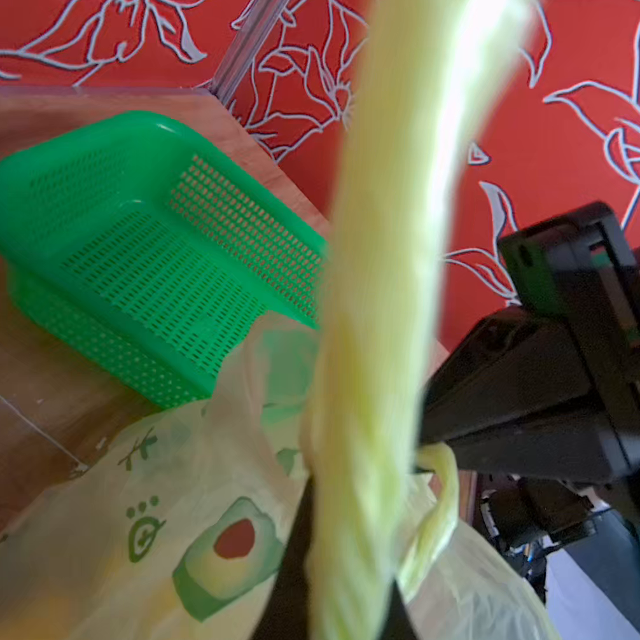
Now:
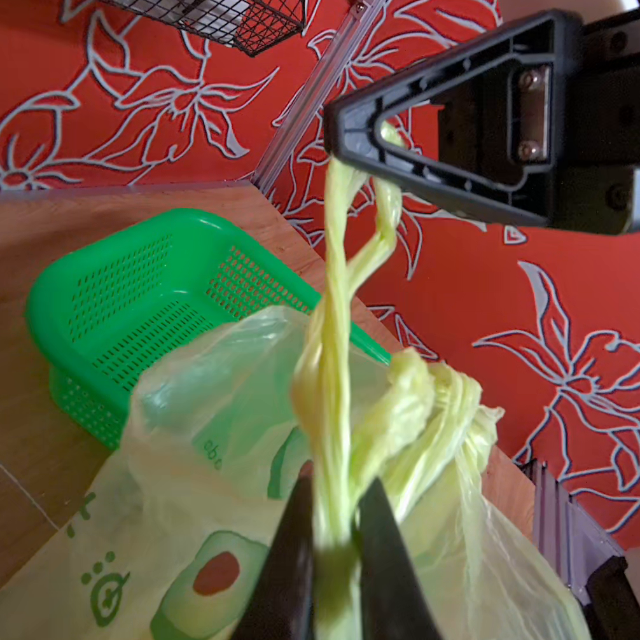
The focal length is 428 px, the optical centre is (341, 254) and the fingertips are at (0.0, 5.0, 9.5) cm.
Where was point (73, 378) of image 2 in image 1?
[39, 282]
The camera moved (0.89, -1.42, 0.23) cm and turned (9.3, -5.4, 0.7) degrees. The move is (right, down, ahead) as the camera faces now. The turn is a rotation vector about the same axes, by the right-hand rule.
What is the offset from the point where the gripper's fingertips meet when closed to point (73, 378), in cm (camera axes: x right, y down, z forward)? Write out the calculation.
In image 1: (39, 282)
Lens distortion: small, but non-square pixels can throw off triangulation
Depth by eye: about 28.4 cm
Right of the camera: about -17.8 cm
Down from the camera: about 7.8 cm
Offset = (right, down, depth) - fingertips = (-17.8, 7.8, 28.4) - (0.0, 5.0, 9.5) = (-17.8, 2.8, 18.9) cm
Would the fingertips close on that exact spot? no
